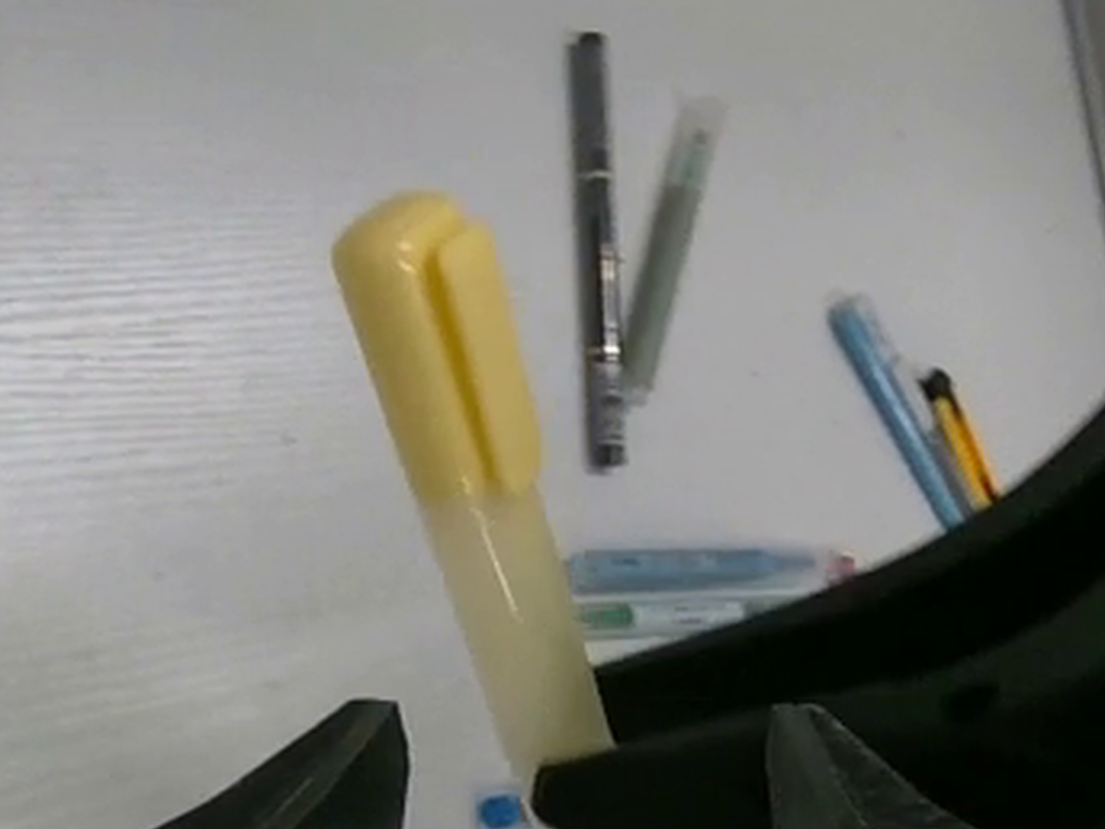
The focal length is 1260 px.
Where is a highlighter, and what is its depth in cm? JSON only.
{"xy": [457, 432], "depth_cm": 19.2}
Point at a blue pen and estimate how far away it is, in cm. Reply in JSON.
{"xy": [888, 403], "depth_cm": 48.8}
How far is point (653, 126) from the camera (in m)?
0.426
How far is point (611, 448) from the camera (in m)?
0.389
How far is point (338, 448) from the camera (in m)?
0.336
